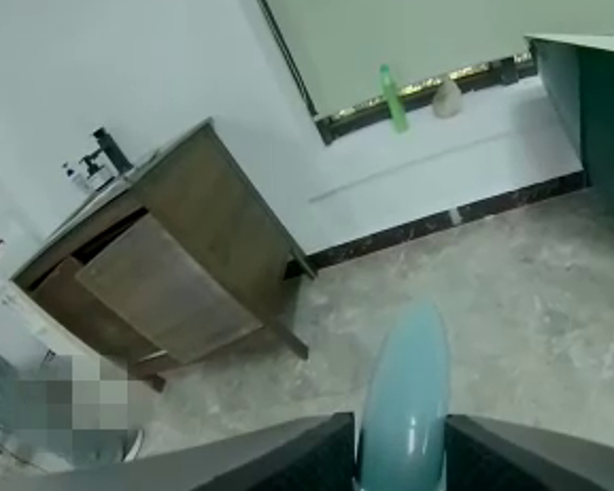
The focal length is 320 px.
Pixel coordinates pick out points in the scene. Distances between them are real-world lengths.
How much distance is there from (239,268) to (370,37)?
0.921 m

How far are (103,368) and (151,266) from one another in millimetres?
955

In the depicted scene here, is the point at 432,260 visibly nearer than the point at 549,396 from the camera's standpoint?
No

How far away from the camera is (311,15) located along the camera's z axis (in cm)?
103.7

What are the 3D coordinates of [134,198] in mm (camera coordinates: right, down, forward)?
(-416, -113, 769)

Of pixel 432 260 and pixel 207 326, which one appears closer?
pixel 207 326

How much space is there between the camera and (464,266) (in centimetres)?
106.1

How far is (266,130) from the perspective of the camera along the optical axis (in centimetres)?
114.4

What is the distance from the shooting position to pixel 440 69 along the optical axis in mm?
1060

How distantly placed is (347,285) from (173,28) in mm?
1130

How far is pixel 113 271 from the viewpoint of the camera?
0.882 meters

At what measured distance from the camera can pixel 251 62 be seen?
1.014 metres

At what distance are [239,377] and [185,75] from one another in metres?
1.114

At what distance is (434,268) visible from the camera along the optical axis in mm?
1128

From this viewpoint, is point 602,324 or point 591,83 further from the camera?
point 602,324

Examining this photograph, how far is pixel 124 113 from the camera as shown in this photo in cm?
117.1

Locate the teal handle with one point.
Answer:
[404, 443]

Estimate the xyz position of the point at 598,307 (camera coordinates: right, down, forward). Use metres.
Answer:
(0.822, 0.172, 0.663)
